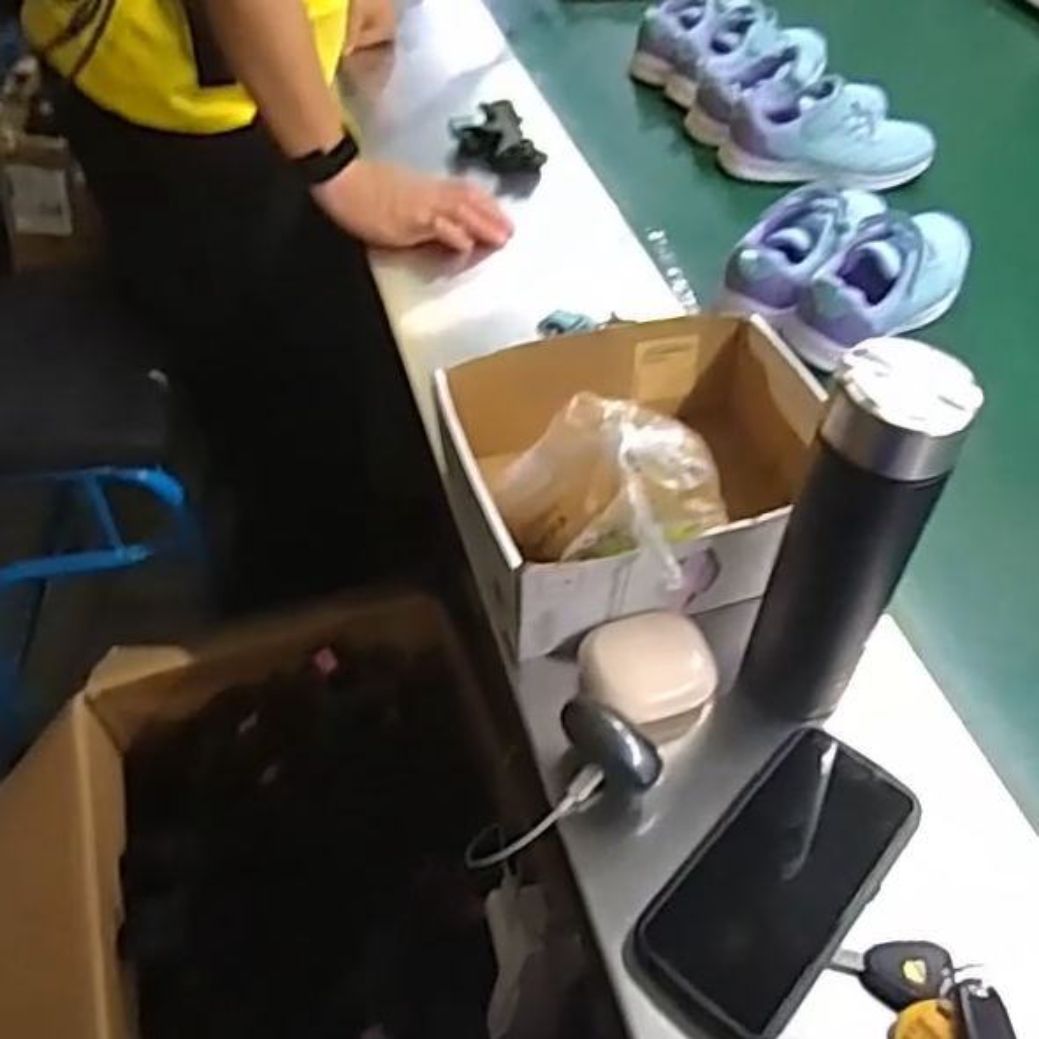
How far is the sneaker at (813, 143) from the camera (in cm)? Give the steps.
Edge pixels: (726, 132), (936, 147)
Actual size across the view ≈ 21.7 cm
Apparent size = √((936 - 726)² + (147 - 132)²) = 211 px
Focal length ≈ 990 px
Depth = focal length · actual size / apparent size = 990 · 21.7 / 211 = 101.8 cm
